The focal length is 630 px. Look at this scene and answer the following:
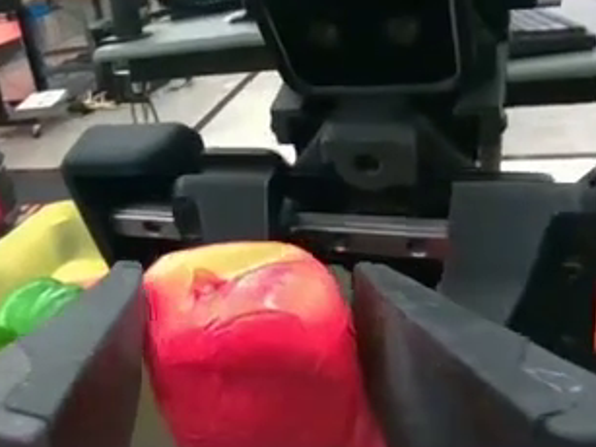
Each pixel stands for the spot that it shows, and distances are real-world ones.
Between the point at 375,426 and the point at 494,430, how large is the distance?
1.43 inches

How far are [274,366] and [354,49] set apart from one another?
0.09 m

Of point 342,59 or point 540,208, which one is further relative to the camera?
point 342,59

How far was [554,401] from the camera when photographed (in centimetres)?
6.6

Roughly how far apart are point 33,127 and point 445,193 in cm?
440.4

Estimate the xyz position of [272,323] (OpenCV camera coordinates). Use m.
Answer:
(-0.004, 0.014, 0.093)

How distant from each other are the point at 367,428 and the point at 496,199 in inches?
2.44

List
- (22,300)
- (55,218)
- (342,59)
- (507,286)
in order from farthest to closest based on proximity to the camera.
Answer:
1. (55,218)
2. (22,300)
3. (342,59)
4. (507,286)

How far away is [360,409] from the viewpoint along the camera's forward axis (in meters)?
0.10

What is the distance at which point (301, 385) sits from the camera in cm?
9.5

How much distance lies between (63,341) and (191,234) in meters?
0.09

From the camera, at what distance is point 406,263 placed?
0.556 ft

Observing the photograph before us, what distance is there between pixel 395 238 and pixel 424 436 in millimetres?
83

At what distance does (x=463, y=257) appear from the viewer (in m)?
0.14

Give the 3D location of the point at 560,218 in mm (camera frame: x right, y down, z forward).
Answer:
(51, -1, 136)

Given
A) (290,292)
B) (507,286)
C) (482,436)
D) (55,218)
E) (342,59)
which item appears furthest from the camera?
(55,218)

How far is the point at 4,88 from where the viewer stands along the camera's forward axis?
447.3 centimetres

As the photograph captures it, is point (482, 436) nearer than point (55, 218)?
Yes

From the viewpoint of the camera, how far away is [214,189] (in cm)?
15.9

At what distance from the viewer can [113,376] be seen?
3.16 inches

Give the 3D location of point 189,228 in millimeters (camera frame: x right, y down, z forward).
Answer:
(-29, 1, 165)

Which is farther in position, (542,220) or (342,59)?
(342,59)

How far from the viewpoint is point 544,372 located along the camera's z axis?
73 millimetres
